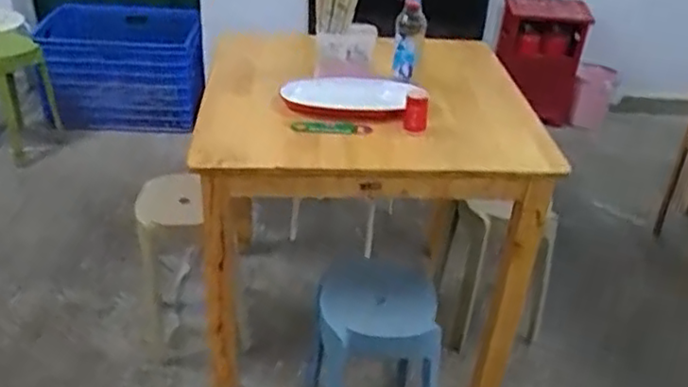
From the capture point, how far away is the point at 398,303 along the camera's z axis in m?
1.547

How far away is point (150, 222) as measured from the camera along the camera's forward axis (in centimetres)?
169.5

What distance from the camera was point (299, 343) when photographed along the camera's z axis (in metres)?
2.060

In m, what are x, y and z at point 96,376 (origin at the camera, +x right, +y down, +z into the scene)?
(-0.646, 0.478, 1.804)

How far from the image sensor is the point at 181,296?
2.032 m

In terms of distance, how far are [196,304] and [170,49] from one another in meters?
1.284

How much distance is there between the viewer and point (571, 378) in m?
1.794

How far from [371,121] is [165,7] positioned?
1.616 metres

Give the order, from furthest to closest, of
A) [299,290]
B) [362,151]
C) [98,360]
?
[299,290] > [98,360] > [362,151]

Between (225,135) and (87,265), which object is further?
(87,265)

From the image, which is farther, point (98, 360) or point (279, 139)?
point (98, 360)

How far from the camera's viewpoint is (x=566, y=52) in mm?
2799

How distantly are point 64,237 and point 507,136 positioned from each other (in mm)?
1560

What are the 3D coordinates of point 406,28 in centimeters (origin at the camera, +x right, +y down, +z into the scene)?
(14.4, -37.8, 158.3)

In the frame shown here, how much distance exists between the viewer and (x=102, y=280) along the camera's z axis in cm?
213.3

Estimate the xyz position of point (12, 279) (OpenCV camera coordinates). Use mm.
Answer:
(-1043, 272, 2173)

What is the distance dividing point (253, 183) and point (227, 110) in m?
0.339

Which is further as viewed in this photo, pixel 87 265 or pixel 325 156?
pixel 87 265

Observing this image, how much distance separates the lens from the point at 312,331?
6.699 feet

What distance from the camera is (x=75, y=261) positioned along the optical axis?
2.188 m

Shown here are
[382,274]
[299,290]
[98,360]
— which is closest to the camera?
[382,274]

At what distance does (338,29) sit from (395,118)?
0.821 ft

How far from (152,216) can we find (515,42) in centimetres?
172.5
